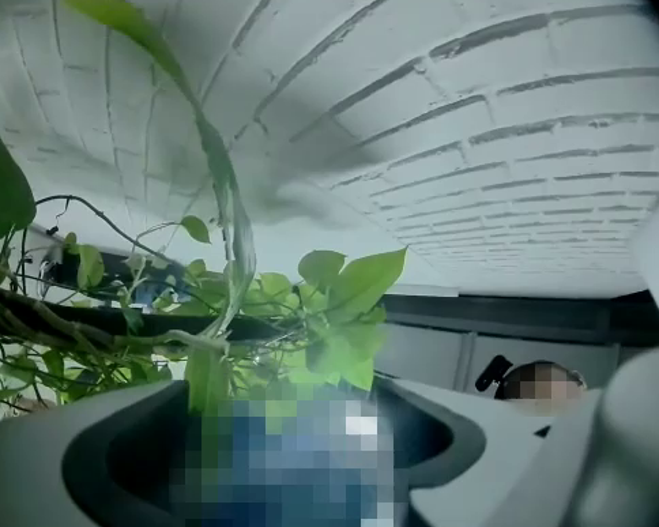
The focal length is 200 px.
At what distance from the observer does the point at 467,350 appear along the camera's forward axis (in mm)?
1742

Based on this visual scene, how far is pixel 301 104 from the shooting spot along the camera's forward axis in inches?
8.78

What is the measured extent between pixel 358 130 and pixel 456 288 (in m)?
1.660

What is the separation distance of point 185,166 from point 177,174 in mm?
47

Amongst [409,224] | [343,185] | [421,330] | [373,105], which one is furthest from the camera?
[421,330]

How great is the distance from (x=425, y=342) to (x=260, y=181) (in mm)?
2202

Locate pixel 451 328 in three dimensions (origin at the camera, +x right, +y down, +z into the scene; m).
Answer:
(1.317, 0.660, 2.043)

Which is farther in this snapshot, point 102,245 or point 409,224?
point 102,245

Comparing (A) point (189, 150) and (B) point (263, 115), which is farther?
(A) point (189, 150)

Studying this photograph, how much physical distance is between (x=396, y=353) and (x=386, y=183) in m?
2.190

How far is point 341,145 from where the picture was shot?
11.70 inches

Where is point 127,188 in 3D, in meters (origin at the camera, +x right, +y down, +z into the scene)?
(-0.527, -0.222, 0.376)

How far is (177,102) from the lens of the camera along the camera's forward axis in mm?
189

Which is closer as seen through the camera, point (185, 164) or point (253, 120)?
point (253, 120)

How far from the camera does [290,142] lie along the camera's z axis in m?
0.291

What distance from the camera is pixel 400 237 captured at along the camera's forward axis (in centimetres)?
66.8

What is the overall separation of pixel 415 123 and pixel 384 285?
27.1 cm

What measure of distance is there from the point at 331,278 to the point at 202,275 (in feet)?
1.170

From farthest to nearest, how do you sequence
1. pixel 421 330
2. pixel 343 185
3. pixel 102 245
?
pixel 421 330, pixel 102 245, pixel 343 185

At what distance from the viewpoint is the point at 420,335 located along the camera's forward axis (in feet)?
6.779

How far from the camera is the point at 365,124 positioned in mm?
255

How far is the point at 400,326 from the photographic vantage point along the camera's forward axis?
2227mm

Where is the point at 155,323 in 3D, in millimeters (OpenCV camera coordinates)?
(-344, 117, 309)
